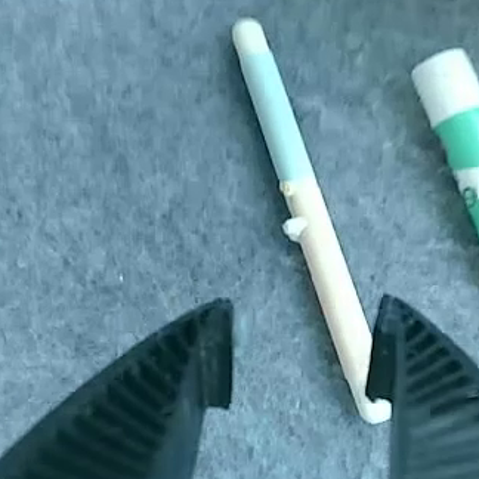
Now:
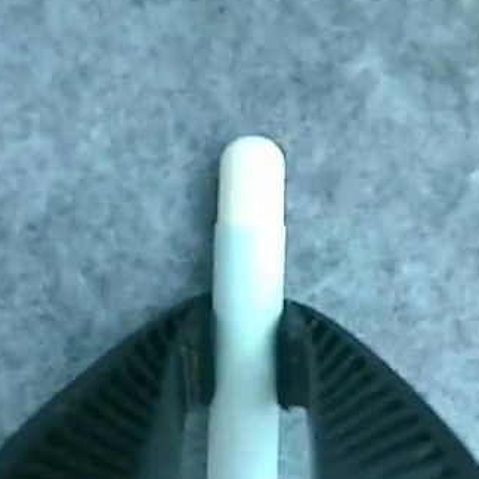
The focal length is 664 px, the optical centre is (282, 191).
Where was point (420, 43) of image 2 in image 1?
[341, 89]
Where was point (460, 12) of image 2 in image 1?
[358, 70]
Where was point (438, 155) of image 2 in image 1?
[364, 141]
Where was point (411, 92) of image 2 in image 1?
[342, 113]
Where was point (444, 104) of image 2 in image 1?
[360, 115]
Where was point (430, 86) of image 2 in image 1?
[351, 108]
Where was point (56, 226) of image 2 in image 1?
[177, 214]
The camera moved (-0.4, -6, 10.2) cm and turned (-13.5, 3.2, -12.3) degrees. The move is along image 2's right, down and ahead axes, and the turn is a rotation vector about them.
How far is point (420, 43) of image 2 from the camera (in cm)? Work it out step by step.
Same point in image 1: (341, 89)
Lens distortion: small
Corrected for the turn = (341, 89) rotated by (13.5, -3.2, 12.3) degrees = (346, -66)
Parallax in y = -66 - 43 = -109 px
Pixels from centre = -66 - 191 = -257 px
Depth = (focal length · move down - pixels from centre · move ahead) / parallax = (664 · (-6) - (-257) · 10.2) / (-109) = (-3984 - (-2621.4)) / (-109) = -1362.6 / (-109) = 12.5 cm
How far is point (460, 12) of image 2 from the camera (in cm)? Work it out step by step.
Same point in image 1: (358, 70)
Lens distortion: small
Corrected for the turn = (358, 70) rotated by (13.5, -3.2, 12.3) degrees = (368, -83)
Parallax in y = -83 - 12 = -95 px
Pixels from centre = -83 - 191 = -274 px
Depth = (focal length · move down - pixels from centre · move ahead) / parallax = (664 · (-6) - (-274) · 10.2) / (-95) = (-3984 - (-2794.8)) / (-95) = -1189.2 / (-95) = 12.5 cm
